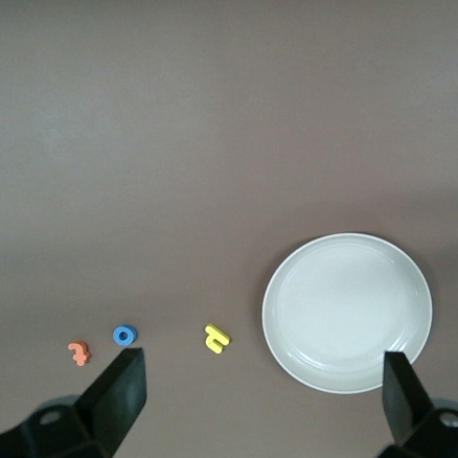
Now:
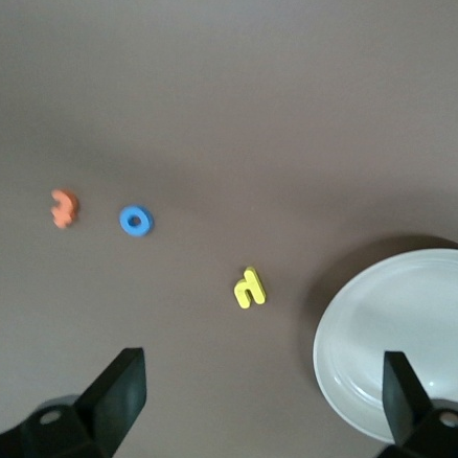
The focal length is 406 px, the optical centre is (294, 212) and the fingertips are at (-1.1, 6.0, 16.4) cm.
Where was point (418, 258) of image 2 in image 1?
[313, 246]
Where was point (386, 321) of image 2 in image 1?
[311, 296]
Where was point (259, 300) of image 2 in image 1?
[225, 342]
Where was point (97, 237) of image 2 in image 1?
[108, 359]
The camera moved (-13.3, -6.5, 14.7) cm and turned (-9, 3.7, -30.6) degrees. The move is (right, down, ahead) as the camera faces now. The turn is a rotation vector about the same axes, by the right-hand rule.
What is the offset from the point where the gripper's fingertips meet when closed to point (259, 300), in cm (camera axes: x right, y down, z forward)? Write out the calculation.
Same point in image 1: (225, 342)
Lens distortion: small
With the camera's turn undone = (225, 342) rotated by (9, -3.7, 30.6) degrees = (161, 220)
Disparity in x = 161 - 259 = -98 px
Pixels from centre = 161 - 294 = -133 px
Depth = (focal length * move right - pixels from centre * move ahead) / disparity = (406 * (-13.3) - (-133) * 14.7) / (-98) = (-5399.8 - (-1955.1)) / (-98) = -3444.7 / (-98) = 35.1 cm
Right of the camera = (x - centre x) * depth / focal length = (259 - 294) * 35.1 / 406 = -3.0 cm
Down from the camera = (y - centre y) * depth / focal length = (300 - 212) * 35.1 / 406 = 7.6 cm
From the fingertips = (right, down, depth) - fingertips = (-3.0, 7.6, 35.1) - (-1.1, 6.0, 16.4) = (-1.9, 1.6, 18.7) cm
Would closing now pinch that exact spot? no
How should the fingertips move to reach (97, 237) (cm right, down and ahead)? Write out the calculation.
Same point in image 1: (108, 359)
Lens distortion: small
With the camera's turn undone = (108, 359) rotated by (9, -3.7, 30.6) degrees = (48, 176)
Disparity in y = 176 - 237 = -61 px
Pixels from centre = 176 - 212 = -36 px
Depth = (focal length * move down - pixels from centre * move ahead) / disparity = (406 * (-6.5) - (-36) * 14.7) / (-61) = (-2639 - (-529.2)) / (-61) = -2109.8 / (-61) = 34.6 cm
Right of the camera = (x - centre x) * depth / focal length = (97 - 294) * 34.6 / 406 = -16.8 cm
Down from the camera = (y - centre y) * depth / focal length = (237 - 212) * 34.6 / 406 = 2.1 cm
From the fingertips = (right, down, depth) - fingertips = (-16.8, 2.1, 34.6) - (-1.1, 6.0, 16.4) = (-15.7, -3.9, 18.2) cm
Would closing now pinch that exact spot? no
